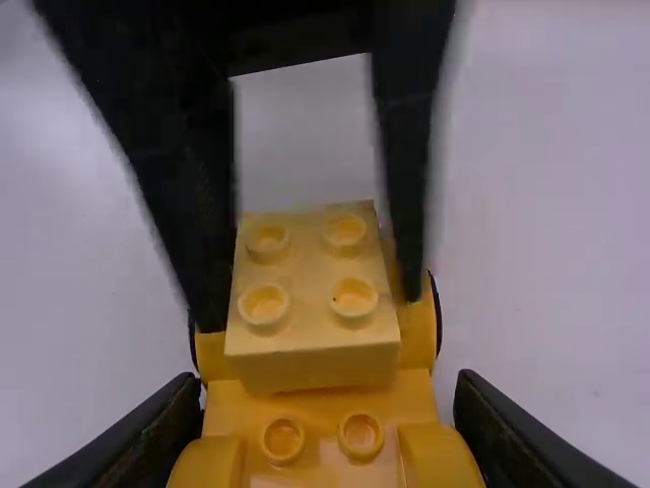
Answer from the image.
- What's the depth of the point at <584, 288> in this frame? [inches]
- Somewhere near 5.2 in.
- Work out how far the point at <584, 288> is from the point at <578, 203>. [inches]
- I'd say 1.7 in.
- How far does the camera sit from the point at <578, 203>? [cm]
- Close to 15.8 cm.
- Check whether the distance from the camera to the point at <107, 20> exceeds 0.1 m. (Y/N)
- N.
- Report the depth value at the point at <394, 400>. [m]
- Close to 0.085 m.
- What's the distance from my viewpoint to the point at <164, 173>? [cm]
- 6.8 cm.
